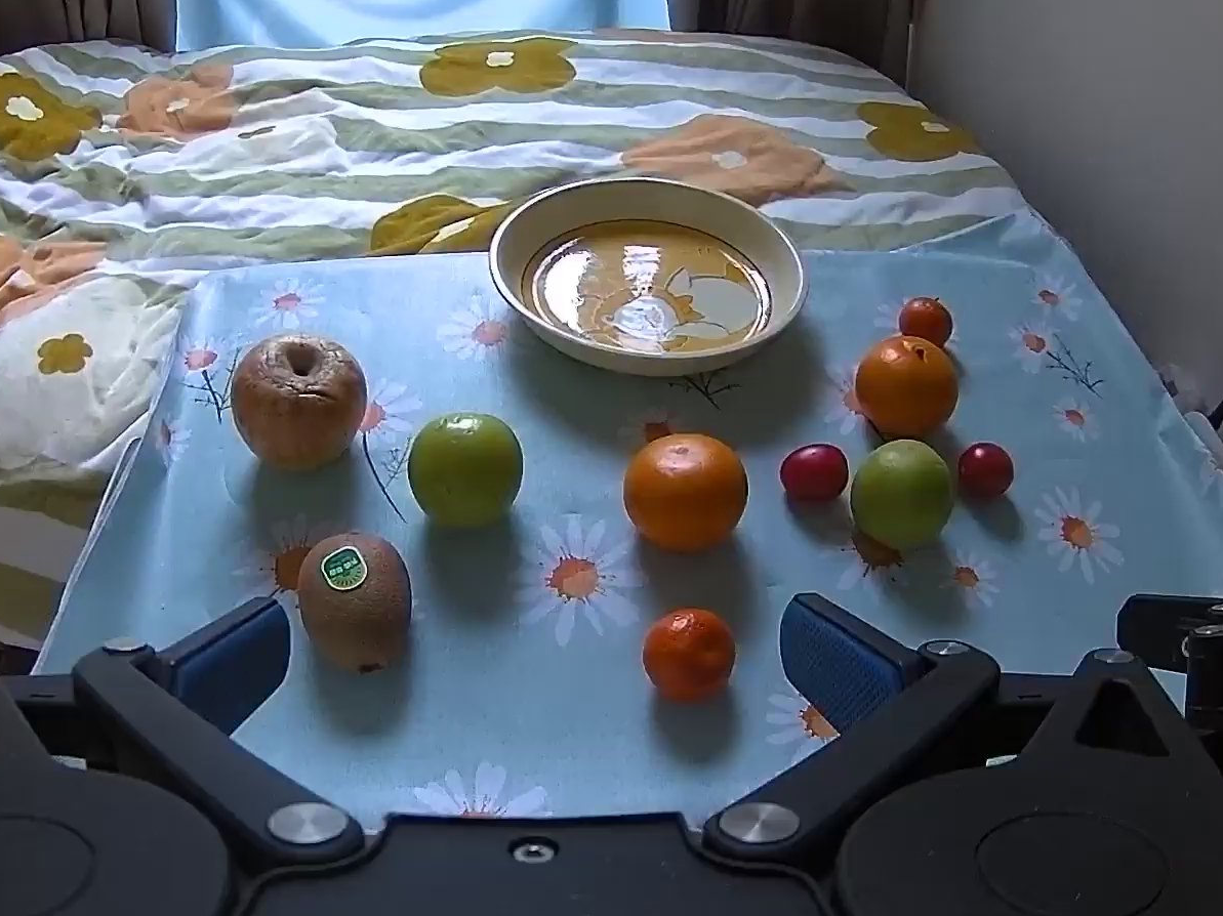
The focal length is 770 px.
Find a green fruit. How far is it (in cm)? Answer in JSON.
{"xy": [462, 457], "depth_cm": 34.7}
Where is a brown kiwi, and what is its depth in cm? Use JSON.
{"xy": [354, 578], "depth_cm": 31.3}
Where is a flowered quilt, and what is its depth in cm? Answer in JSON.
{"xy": [18, 221], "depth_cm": 93.7}
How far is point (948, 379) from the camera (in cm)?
37.9
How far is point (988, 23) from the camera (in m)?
1.096
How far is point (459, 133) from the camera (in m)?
1.055
